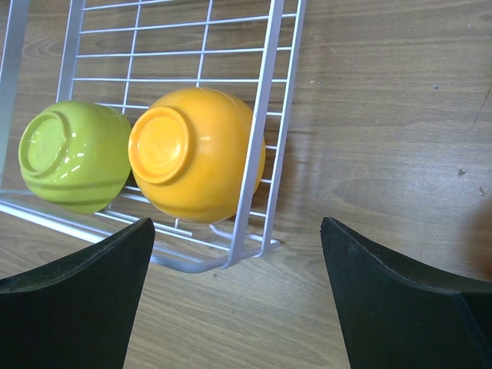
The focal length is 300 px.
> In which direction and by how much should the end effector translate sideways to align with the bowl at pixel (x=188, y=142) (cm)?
Just about 3.1 cm left.
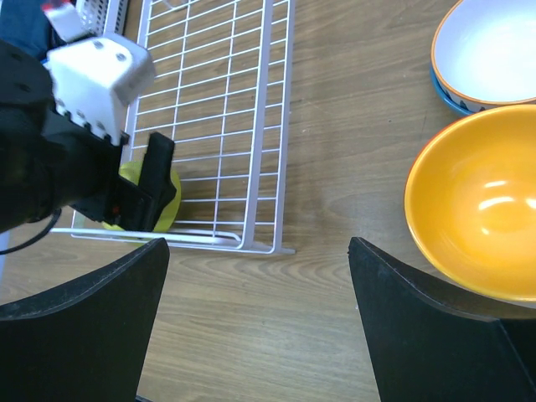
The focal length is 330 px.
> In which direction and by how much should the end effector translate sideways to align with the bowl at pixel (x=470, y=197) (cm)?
Just about 14.2 cm right.
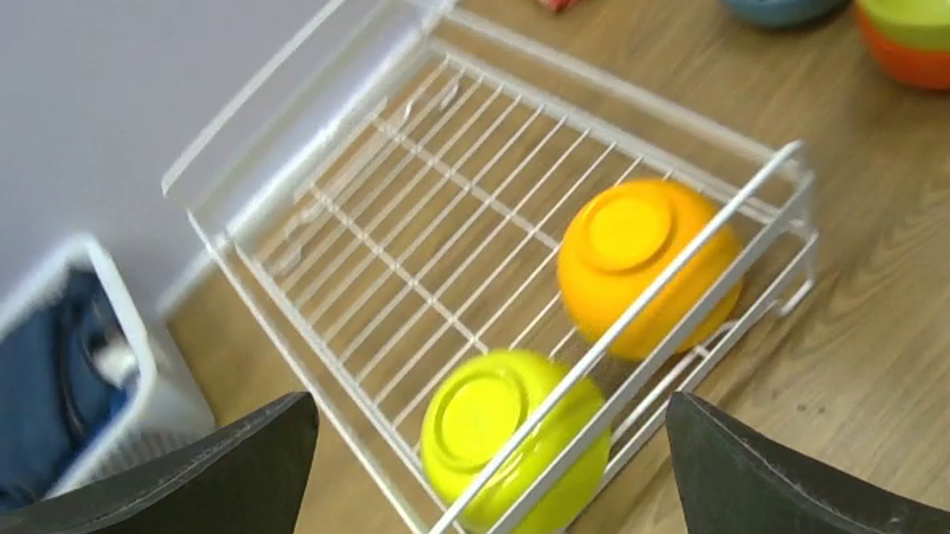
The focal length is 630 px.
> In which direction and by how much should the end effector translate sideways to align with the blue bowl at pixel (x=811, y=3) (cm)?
Just about 21.5 cm right.
